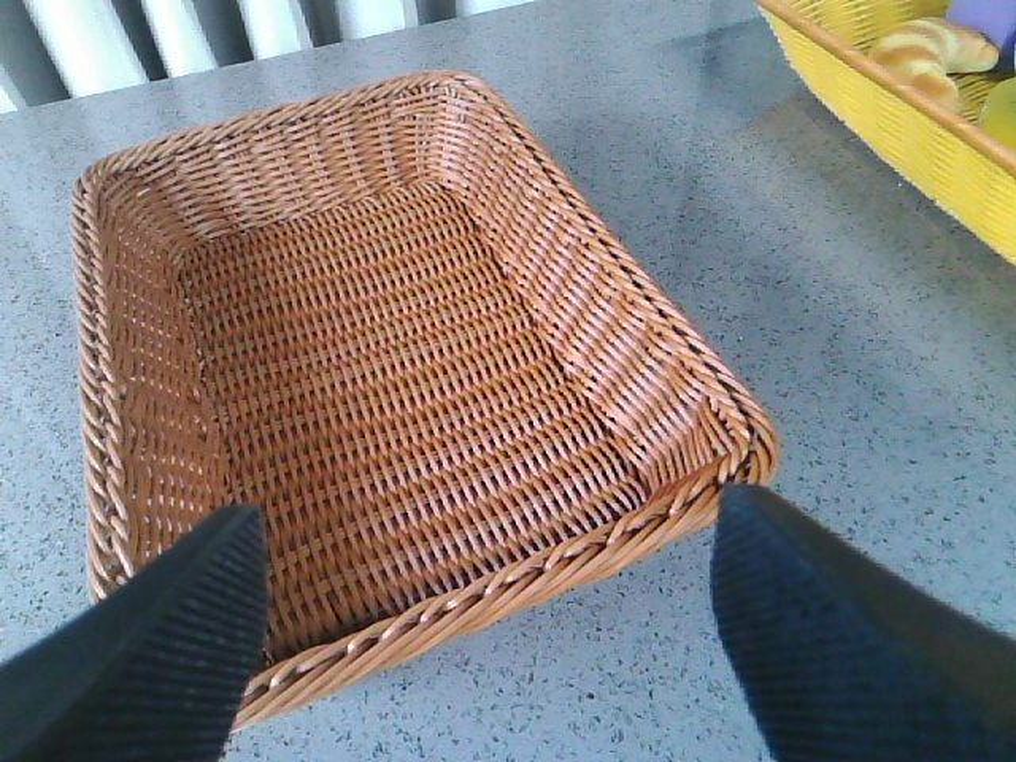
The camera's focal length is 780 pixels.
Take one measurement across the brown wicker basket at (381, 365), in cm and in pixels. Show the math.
True size ≈ 24.1 cm
Opposite edges: (87, 480), (628, 251)
Size in pixels = √((628 - 87)² + (480 - 251)²) = 587 px
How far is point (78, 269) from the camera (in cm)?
37.3
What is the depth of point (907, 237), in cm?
45.7
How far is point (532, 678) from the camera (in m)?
0.299
